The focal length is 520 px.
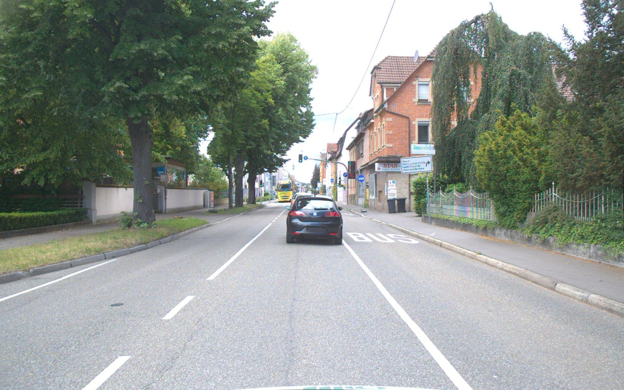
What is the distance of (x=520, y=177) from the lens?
585 inches

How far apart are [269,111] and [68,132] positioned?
86.5 feet

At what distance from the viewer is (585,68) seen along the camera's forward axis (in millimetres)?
11096

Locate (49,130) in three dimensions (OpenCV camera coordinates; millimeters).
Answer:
(-11725, -2573, 22982)

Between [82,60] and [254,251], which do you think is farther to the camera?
[82,60]

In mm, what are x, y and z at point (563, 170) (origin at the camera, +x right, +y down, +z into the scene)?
(5873, -496, 12518)

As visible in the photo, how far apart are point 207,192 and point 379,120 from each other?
18258 mm

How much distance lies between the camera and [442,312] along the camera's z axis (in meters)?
6.97

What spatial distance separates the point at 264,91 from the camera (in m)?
40.9

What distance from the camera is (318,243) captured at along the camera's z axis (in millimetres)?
15862

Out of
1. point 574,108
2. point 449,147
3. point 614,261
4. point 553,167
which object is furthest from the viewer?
point 449,147

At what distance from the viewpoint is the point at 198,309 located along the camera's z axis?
23.0ft

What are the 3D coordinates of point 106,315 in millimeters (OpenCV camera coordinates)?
(-2760, 1546, 6866)

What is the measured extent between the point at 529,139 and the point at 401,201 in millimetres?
23211

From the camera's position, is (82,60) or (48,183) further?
(48,183)

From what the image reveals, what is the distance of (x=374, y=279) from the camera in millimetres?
9473

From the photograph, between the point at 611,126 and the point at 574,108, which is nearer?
the point at 611,126

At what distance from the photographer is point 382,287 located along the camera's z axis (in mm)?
8670

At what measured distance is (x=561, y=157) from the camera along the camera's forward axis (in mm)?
12148

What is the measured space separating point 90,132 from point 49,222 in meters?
3.73

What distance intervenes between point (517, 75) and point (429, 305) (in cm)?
1995

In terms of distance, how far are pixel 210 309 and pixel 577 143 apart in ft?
30.5

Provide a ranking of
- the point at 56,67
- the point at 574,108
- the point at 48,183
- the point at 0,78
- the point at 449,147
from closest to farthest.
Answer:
the point at 574,108 → the point at 0,78 → the point at 56,67 → the point at 48,183 → the point at 449,147
